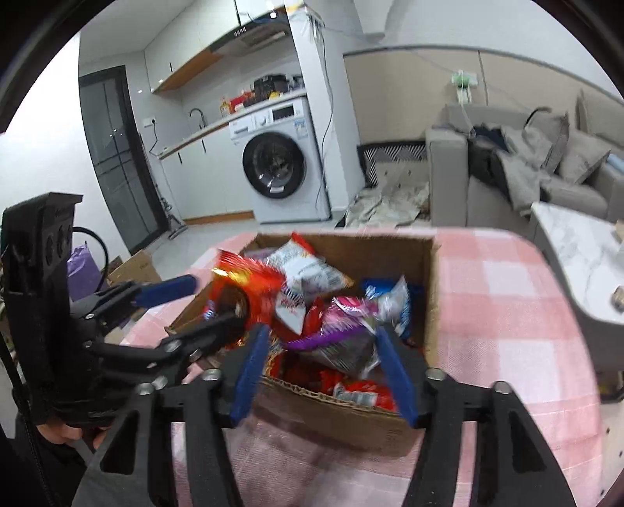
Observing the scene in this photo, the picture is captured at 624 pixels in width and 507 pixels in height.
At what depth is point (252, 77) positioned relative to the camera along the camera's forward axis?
171.4cm

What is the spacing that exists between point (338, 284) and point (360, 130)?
201.1cm

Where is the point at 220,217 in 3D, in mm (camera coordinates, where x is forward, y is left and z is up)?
(2331, 1084, 563)

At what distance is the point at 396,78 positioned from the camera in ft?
4.579

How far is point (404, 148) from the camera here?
174.0 cm

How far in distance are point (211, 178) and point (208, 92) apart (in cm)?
116.7

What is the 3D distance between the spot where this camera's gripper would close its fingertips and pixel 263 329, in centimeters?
3.5

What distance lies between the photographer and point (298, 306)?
0.203m

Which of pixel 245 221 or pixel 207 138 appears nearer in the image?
pixel 207 138

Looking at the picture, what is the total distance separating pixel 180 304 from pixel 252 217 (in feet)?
6.205

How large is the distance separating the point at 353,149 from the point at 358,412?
1.973 metres

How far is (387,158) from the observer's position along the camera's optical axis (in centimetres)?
184.0

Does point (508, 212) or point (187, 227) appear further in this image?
point (187, 227)

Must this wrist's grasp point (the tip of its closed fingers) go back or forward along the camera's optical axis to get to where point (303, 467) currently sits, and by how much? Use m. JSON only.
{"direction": "forward", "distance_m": 0.033}

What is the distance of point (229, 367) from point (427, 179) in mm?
2120

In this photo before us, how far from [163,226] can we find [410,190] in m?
2.799

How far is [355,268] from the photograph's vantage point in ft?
0.845

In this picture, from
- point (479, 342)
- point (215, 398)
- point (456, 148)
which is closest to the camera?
point (215, 398)

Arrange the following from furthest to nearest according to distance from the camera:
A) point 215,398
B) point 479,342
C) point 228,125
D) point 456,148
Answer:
point 228,125
point 456,148
point 479,342
point 215,398

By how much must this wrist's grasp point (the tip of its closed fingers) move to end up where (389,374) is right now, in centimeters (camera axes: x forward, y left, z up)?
(-3.5, -2.8, -0.8)

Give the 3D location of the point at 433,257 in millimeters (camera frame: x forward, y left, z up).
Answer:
(188, -95, 11)

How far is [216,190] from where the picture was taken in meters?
2.105

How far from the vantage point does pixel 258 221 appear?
82.55 inches

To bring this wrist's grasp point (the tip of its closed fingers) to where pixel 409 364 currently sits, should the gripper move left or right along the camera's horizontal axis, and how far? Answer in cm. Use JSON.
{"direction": "right", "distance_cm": 3.3}

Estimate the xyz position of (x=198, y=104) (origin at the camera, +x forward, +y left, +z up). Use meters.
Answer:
(2.070, 1.496, 2.008)

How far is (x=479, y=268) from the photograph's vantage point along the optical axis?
32.7 cm
